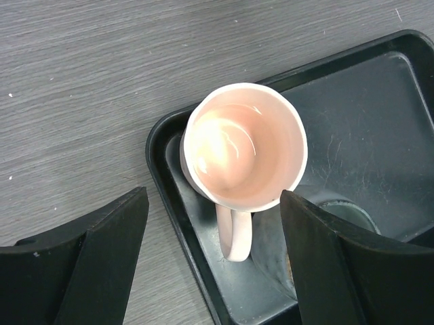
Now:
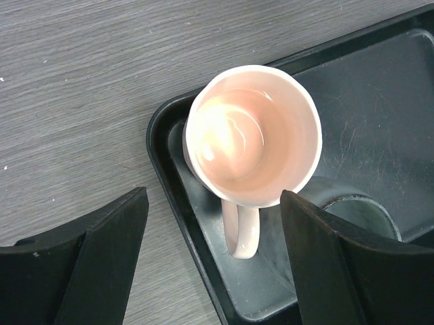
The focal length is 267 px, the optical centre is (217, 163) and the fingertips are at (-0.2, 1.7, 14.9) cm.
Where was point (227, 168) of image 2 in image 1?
[222, 178]
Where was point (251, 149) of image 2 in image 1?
[243, 160]
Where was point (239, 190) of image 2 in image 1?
[233, 197]
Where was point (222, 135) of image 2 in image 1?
[217, 147]
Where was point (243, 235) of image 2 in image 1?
[237, 239]
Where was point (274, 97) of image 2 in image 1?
[263, 111]
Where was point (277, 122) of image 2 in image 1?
[266, 134]
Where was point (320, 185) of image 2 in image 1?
[308, 192]
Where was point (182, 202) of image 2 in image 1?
[178, 211]
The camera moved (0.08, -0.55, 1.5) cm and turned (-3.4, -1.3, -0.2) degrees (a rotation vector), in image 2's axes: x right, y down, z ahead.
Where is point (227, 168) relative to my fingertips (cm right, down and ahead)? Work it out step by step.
Same point in image 1: (222, 178)
Lens distortion: small
Without the rotation = (222, 178) rotated by (3.4, 1.3, 0.2) degrees = (228, 162)
Disparity in y = 162 - 168 = -6 px, too small to triangulate
Estimated depth ~ 24.0 cm
Right of the camera = (x - centre x) * depth / focal length = (227 - 217) * 24.0 / 267 = 0.9 cm
Down from the camera = (y - centre y) * depth / focal length = (168 - 163) * 24.0 / 267 = 0.4 cm
Offset = (right, down, depth) - fingertips = (0.9, 0.4, 24.0) - (-0.2, 1.7, 14.9) = (1.1, -1.3, 9.1) cm
Between the fingers? no
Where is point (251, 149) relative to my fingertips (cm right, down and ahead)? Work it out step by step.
Same point in image 1: (243, 160)
Lens distortion: small
Without the rotation = (243, 160) rotated by (3.4, 1.3, 0.2) degrees = (249, 144)
Disparity in y = 144 - 149 = -5 px, too small to triangulate
Estimated depth ~ 23.9 cm
Right of the camera = (x - centre x) * depth / focal length = (251 - 217) * 23.9 / 267 = 3.0 cm
Down from the camera = (y - centre y) * depth / focal length = (149 - 163) * 23.9 / 267 = -1.3 cm
Offset = (right, down, depth) - fingertips = (3.0, -1.3, 23.9) - (-0.2, 1.7, 14.9) = (3.2, -3.0, 9.0) cm
Between the fingers? no
